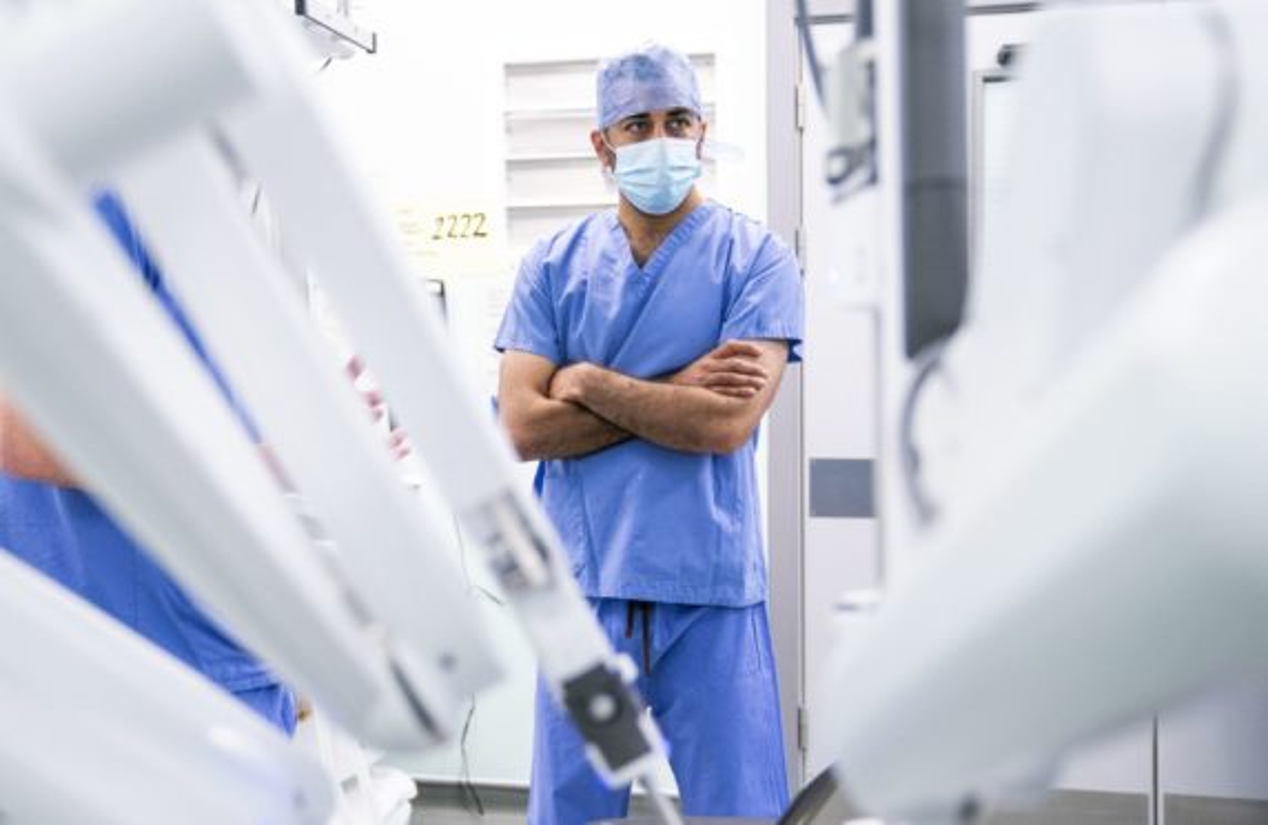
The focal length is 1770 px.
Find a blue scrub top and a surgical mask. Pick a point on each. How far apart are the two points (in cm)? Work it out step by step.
Blue scrub top: pixel (659, 335), depth: about 305.0 cm
Surgical mask: pixel (657, 174), depth: about 304.5 cm
Offset in the image plane: about 27.8 cm
Depth offset = 305.0 - 304.5 = 0.5 cm
Total distance = sqrt(offset in the image plane^2 + depth offset^2) = sqrt(27.8^2 + 0.5^2) = 27.8 cm
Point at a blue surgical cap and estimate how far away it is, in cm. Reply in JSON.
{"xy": [646, 85], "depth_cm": 302.0}
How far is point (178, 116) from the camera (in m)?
1.387
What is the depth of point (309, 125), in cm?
146.2
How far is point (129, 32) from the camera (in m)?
1.377
